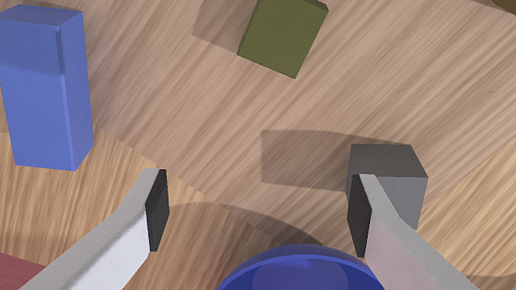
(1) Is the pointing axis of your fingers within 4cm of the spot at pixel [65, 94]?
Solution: no
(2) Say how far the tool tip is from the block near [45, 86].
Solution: approx. 12.7cm
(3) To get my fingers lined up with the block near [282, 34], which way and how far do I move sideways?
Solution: 1.0cm right
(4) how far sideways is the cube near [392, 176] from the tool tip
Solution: 6.8cm right
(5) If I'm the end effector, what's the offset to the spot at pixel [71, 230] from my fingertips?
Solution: 12.8cm left, then 10.2cm down, then 11.1cm forward
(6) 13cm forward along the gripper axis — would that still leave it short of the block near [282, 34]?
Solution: no
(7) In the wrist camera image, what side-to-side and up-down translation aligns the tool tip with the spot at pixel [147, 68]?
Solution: 6.2cm left, then 1.4cm up
